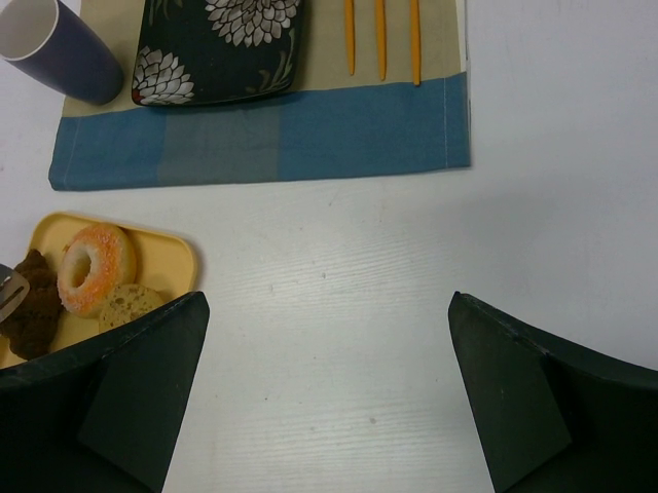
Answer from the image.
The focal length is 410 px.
To be level with the purple mug at x=46, y=41, the gripper must still advance 31.0 cm.
Looking down the gripper's axis, the fingertips are behind the bread at x=129, y=302 by 12.5 cm.
In the comparison of the yellow tray at x=168, y=264 and the dark floral plate at x=207, y=51, the gripper's nearest is the yellow tray.
In the photo, the bread at x=129, y=302 is found to the left of the gripper.
Aligning the TCP with the purple mug at x=46, y=41 requires a shift to the left.
